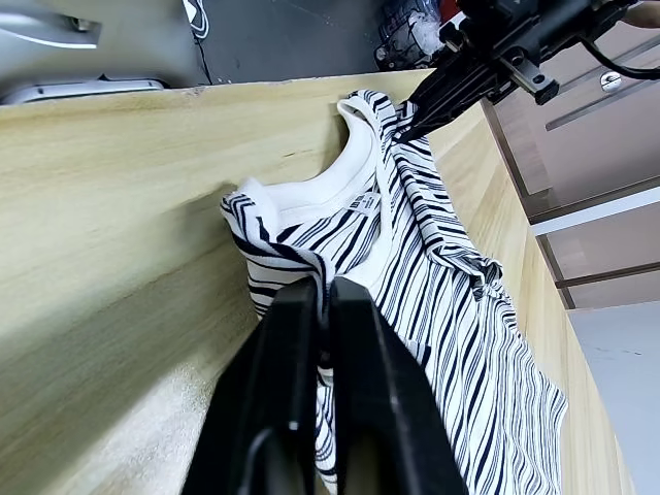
I want to know how far point (469, 273) is from the camera.
a) 0.276 metres
b) 0.171 metres

a) 0.276 metres

Please determine how far apart point (327, 295) and point (256, 238) are.
a) 0.038 metres
b) 0.026 metres

a) 0.038 metres

Point (444, 387) and point (522, 61): distance?
a) 0.124 metres
b) 0.225 metres

b) 0.225 metres

Is point (522, 61) farther from the camera than point (576, 480), or is it the other way around?
a) point (522, 61)
b) point (576, 480)

b) point (576, 480)

Estimate the camera's range to point (444, 387).
a) 0.144 metres
b) 0.206 metres

b) 0.206 metres

At what distance from the camera does point (327, 295) appear?
a) 0.090 metres
b) 0.047 metres
c) 0.172 metres

a) 0.090 metres

Is the gap between the camera and point (540, 411) smaller than 0.19 metres?
a) Yes
b) No

b) No

